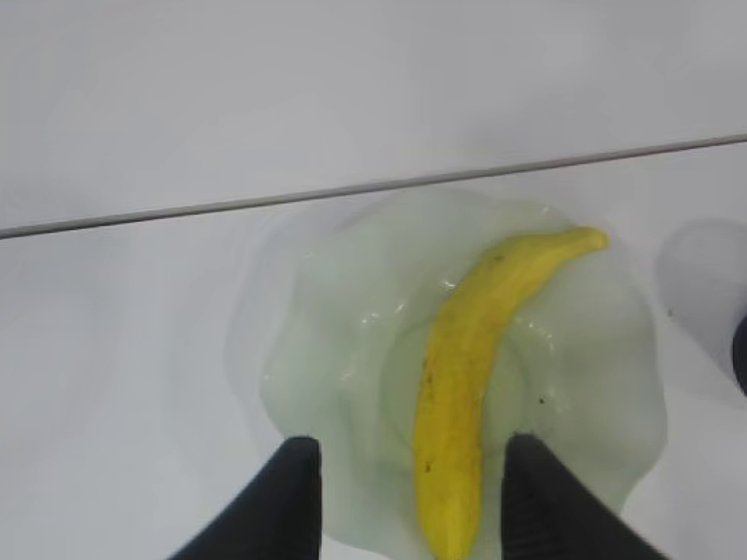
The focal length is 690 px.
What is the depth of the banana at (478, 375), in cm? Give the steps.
Real span ≈ 16.8 cm
Edge pixels: (417, 512), (542, 234)
Apparent span = √((542 − 417)² + (512 − 234)²) = 305 px
Distance = focal length × real span ÷ apparent span = 690 × 16.8 ÷ 305 = 38.0 cm
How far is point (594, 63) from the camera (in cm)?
48.8
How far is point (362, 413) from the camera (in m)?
0.416
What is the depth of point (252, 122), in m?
0.462
